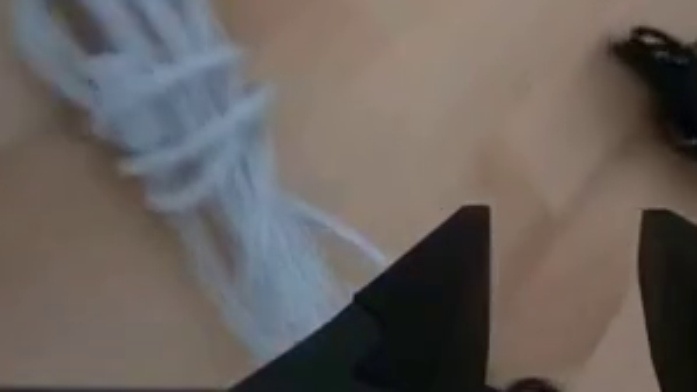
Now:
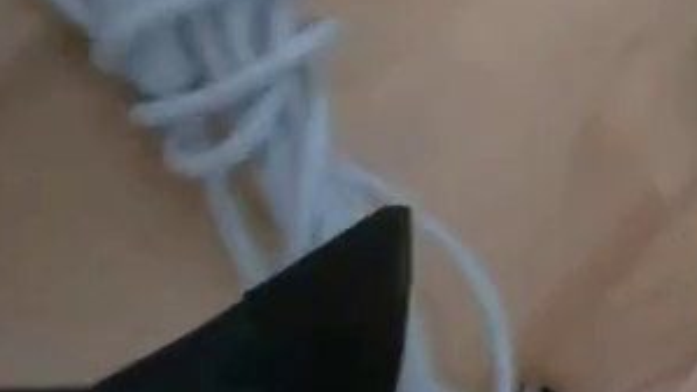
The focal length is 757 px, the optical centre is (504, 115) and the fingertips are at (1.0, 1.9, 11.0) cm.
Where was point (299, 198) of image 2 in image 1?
[253, 224]
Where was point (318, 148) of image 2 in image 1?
[265, 184]
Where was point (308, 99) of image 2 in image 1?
[256, 146]
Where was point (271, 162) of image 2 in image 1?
[229, 197]
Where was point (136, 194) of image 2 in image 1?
[122, 229]
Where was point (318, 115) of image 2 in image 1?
[264, 159]
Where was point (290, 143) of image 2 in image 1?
[246, 182]
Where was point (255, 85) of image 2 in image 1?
[216, 139]
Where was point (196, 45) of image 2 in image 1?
[169, 112]
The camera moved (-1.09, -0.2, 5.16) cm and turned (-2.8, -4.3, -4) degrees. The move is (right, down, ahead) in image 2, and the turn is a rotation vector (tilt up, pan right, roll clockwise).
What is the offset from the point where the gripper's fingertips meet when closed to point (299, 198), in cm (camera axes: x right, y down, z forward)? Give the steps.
Same point in image 1: (253, 224)
Lens distortion: small
With the camera's turn undone = (253, 224) rotated by (2.8, 4.3, 4) degrees = (310, 169)
Disparity in y = 169 - 198 = -29 px
Pixels from centre = 169 - 115 = 54 px
Depth = (focal length × move down - pixels from centre × move ahead) / disparity = (757 × (-0.2) - 54 × 5.16) / (-29) = (-151.4 - 278.64) / (-29) = -430.04 / (-29) = 14.8 cm
Right of the camera = (x - centre x) × depth / focal length = (299 - 504) × 14.8 / 757 = -4.0 cm
Down from the camera = (y - centre y) × depth / focal length = (198 - 115) × 14.8 / 757 = 1.6 cm
Offset = (right, down, depth) - fingertips = (-4.0, 1.6, 14.8) - (1.0, 1.9, 11.0) = (-5.0, -0.3, 3.8) cm
Between the fingers? no
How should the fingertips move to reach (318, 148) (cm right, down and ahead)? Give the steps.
Same point in image 1: (265, 184)
Lens distortion: small, but the parallax is too slight for a reliable depth
Depth ≈ 14.7 cm
Right of the camera = (x - centre x) × depth / focal length = (318 - 504) × 14.7 / 757 = -3.6 cm
Down from the camera = (y - centre y) × depth / focal length = (148 - 115) × 14.7 / 757 = 0.6 cm
Offset = (right, down, depth) - fingertips = (-3.6, 0.6, 14.7) - (1.0, 1.9, 11.0) = (-4.6, -1.3, 3.7) cm
Between the fingers? no
